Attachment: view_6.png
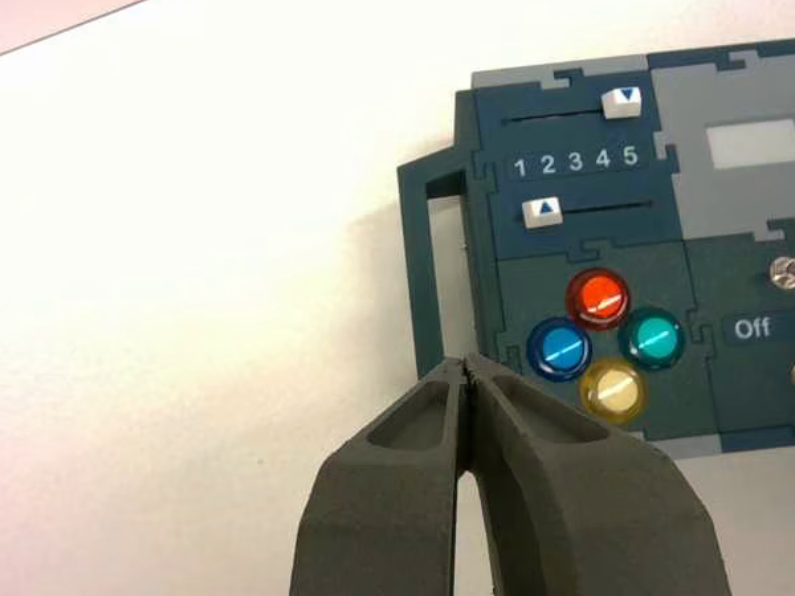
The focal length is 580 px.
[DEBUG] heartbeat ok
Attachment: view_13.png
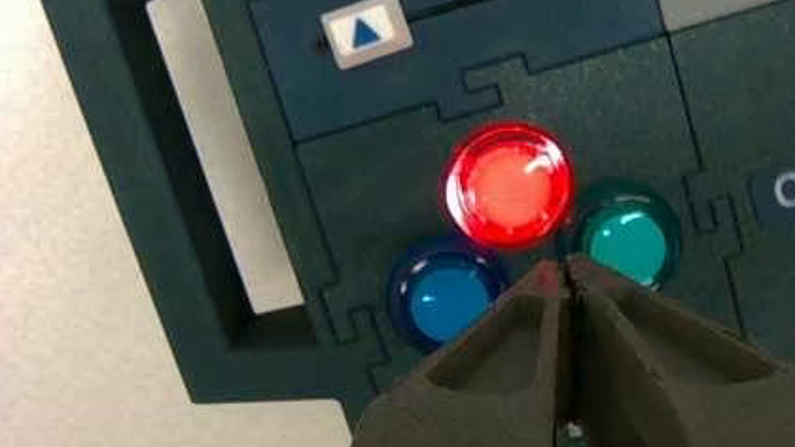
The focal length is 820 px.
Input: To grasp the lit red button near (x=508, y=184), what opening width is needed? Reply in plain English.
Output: The real-world width of the lit red button near (x=508, y=184) is close to 3.4 cm.
